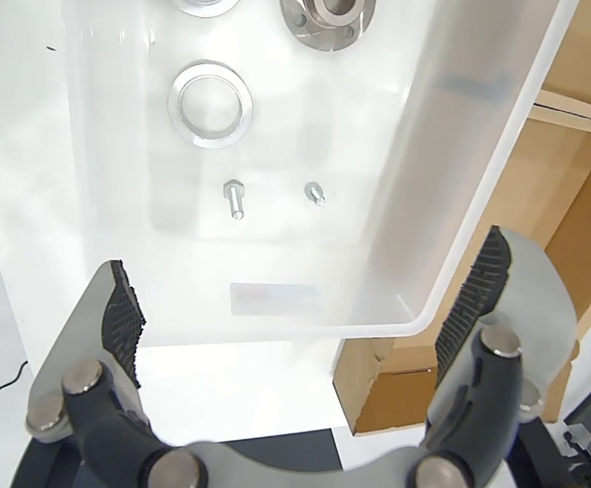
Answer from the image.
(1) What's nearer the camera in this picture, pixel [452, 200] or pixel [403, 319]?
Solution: Pixel [452, 200]
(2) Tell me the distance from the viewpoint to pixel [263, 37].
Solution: Approximately 208 millimetres
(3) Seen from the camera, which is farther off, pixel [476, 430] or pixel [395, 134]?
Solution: Pixel [395, 134]
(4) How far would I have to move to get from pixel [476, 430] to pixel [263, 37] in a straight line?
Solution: Approximately 220 millimetres
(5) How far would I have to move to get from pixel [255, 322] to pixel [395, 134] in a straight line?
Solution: Approximately 165 millimetres
